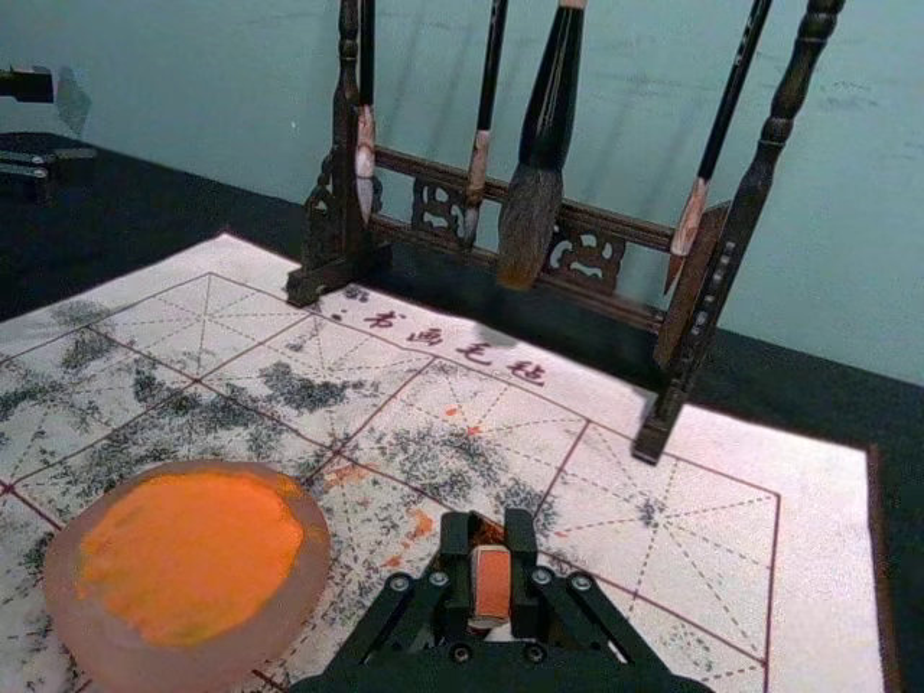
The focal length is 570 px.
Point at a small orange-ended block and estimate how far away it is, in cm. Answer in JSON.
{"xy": [490, 582], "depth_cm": 14.8}
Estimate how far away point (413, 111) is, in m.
0.470
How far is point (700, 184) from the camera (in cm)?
26.4
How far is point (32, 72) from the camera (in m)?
0.308
